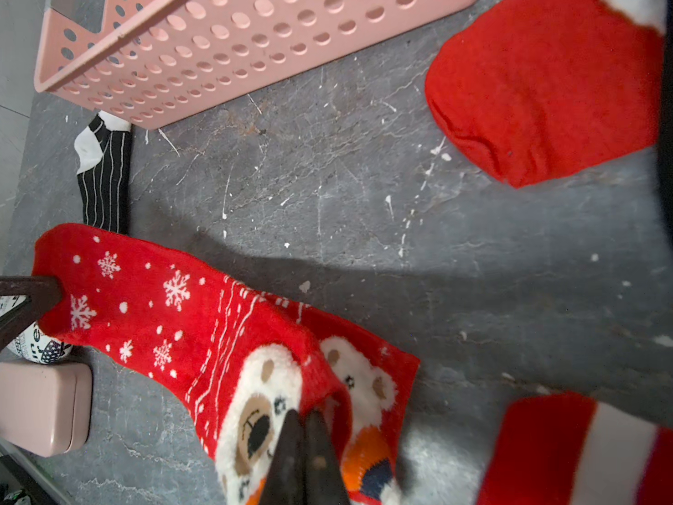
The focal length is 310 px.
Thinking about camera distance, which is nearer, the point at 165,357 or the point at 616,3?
the point at 616,3

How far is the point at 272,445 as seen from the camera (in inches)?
3.52

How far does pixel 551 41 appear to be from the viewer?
0.443 feet

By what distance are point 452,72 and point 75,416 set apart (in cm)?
36.6

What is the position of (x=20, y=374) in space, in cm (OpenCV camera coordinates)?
(-30.6, 11.0, 27.0)

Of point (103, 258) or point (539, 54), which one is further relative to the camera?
point (103, 258)

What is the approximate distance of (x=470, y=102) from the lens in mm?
141

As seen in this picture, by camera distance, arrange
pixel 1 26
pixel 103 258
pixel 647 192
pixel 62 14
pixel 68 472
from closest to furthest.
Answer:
1. pixel 647 192
2. pixel 103 258
3. pixel 62 14
4. pixel 68 472
5. pixel 1 26

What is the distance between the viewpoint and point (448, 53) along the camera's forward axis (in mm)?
150

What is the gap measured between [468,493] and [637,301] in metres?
0.093

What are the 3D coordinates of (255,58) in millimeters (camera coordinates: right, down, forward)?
(-49, -107, 177)

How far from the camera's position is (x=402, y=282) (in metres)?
0.154

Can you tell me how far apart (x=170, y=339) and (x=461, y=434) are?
0.544 feet

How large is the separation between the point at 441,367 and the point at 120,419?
0.852 feet

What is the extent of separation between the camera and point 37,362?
0.876 ft

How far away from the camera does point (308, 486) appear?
6.1cm

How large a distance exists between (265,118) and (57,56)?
16.4cm

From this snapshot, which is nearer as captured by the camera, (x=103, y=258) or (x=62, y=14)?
(x=103, y=258)

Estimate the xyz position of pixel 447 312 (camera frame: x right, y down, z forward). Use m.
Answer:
(0.049, 0.025, 0.144)

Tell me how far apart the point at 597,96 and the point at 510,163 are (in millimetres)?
39

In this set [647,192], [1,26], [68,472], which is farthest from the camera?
[1,26]

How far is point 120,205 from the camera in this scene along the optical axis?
0.267 m

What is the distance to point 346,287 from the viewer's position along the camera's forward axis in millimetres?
167
